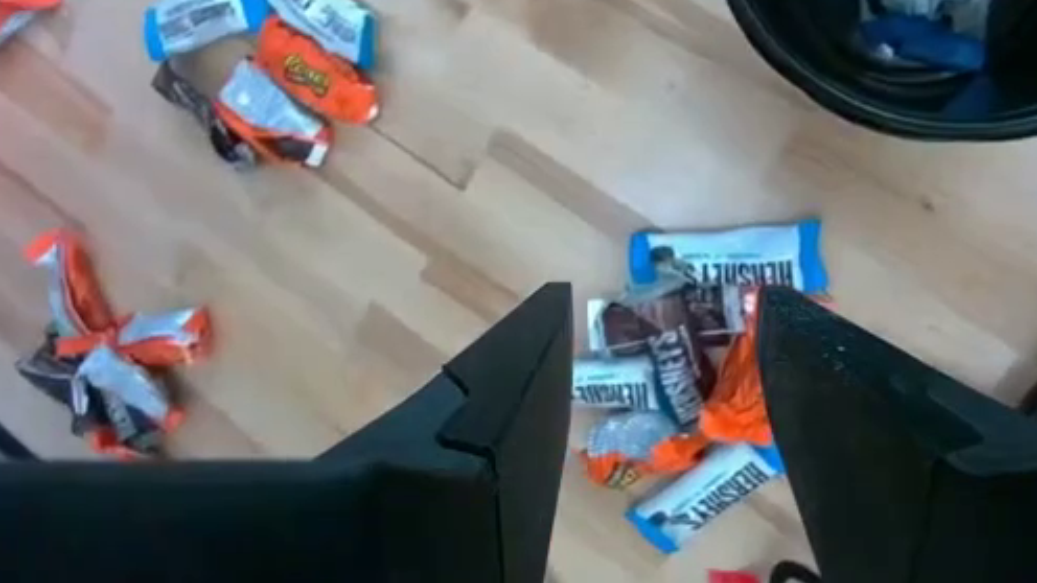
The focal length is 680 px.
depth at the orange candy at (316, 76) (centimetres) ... 36
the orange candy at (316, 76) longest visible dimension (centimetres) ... 8
